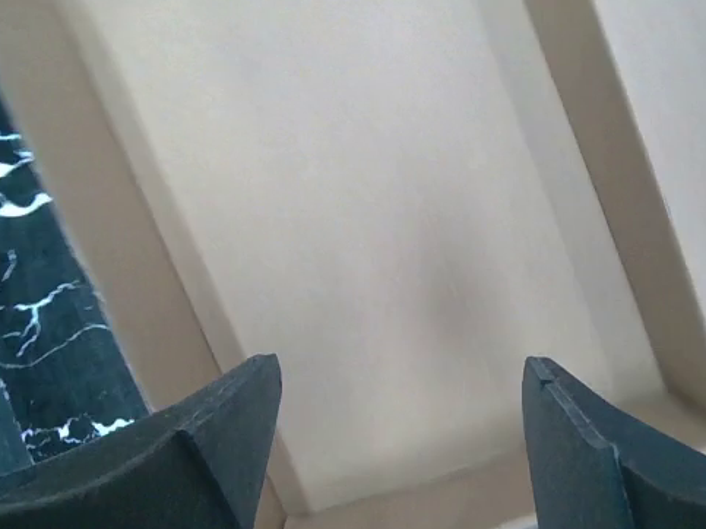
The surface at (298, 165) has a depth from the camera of 276 millimetres.
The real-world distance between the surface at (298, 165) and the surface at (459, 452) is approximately 143 millimetres.
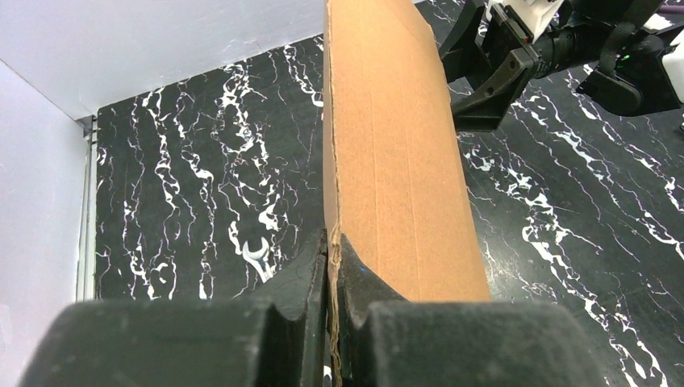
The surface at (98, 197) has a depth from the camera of 549 millimetres.
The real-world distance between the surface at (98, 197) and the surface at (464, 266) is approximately 560 millimetres.
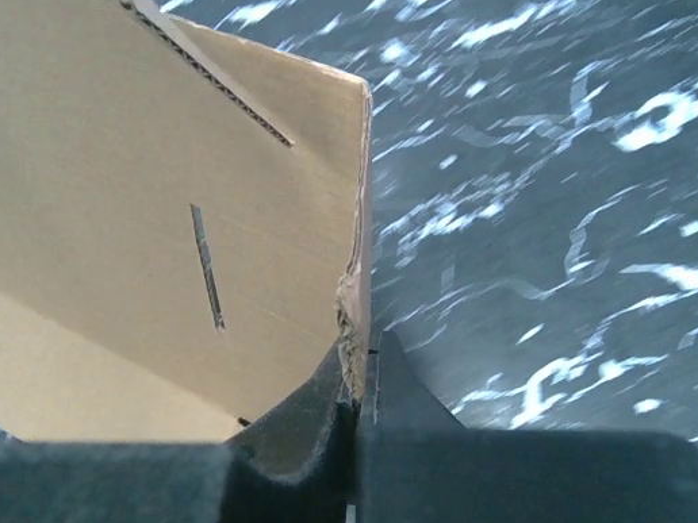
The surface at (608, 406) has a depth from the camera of 251 millimetres.
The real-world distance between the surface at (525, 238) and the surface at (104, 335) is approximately 214 millimetres.
